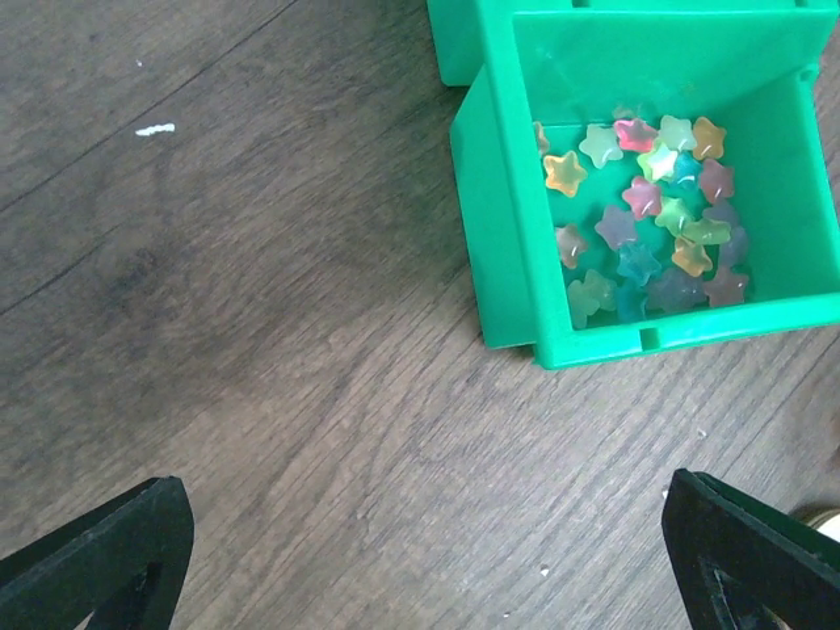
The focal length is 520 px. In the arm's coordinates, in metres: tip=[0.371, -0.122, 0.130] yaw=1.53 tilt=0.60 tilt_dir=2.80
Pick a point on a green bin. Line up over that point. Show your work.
Green bin: pixel (567, 64)
Going straight down, the gripper lands at: (370, 443)
Gap right in the image ~ 0.070 m
Gap up in the image ~ 0.143 m
Image right, in the arm's axes = (cos(yaw), sin(yaw)) = (cos(1.53), sin(1.53)) = (0.041, 0.999)
Image up, in the arm's axes = (-sin(yaw), cos(yaw)) = (-0.999, 0.041)
Move = gap right * image right + gap up * image up = 0.070 * (0.041, 0.999) + 0.143 * (-0.999, 0.041) = (-0.140, 0.076) m
New position = tip + move = (0.371, -0.122) + (-0.140, 0.076) = (0.231, -0.046) m
Length of the move = sqrt((-0.140)**2 + 0.076**2) = 0.159 m
Lined up to begin with (within 0.02 m)? 0.159 >= 0.02, so no
